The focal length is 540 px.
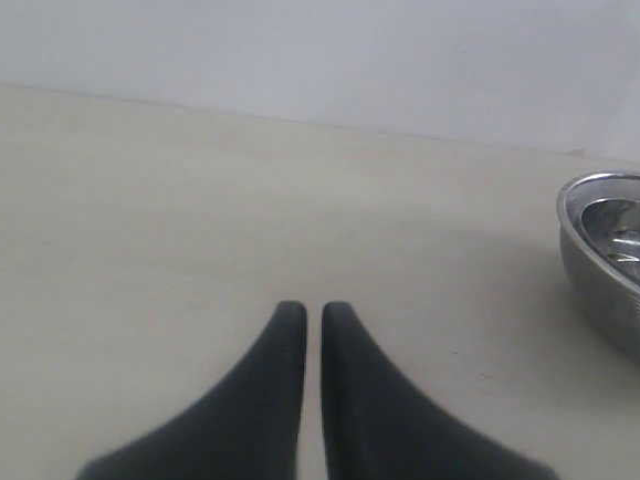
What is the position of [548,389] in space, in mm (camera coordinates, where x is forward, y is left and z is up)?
(363, -150, -98)

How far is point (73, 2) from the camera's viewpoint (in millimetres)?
588

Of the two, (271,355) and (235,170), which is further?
(235,170)

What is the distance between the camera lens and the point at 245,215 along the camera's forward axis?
0.49 metres

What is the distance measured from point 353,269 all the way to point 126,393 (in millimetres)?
195

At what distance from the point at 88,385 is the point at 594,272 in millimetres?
324

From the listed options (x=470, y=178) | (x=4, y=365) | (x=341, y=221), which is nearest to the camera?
(x=4, y=365)

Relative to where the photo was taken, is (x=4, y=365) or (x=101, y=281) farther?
(x=101, y=281)

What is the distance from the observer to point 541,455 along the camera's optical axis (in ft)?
1.06

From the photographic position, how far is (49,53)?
0.62m

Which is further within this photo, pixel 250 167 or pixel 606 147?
pixel 606 147

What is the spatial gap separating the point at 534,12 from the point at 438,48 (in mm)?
107

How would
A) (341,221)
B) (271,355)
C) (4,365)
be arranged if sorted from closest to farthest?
(271,355) → (4,365) → (341,221)

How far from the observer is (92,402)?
31.2 centimetres

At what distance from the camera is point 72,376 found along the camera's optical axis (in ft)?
1.06

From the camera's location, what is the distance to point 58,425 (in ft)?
0.98

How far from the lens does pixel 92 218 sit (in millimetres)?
452

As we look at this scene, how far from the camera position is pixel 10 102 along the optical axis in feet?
2.02

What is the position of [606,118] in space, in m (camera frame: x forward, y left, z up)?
(0.671, -0.354, 0.150)

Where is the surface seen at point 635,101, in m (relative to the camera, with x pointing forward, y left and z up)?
(0.657, -0.382, 0.168)

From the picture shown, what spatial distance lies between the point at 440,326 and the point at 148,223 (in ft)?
0.82

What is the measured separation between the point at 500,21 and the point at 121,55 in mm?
431

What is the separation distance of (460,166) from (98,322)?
1.415ft
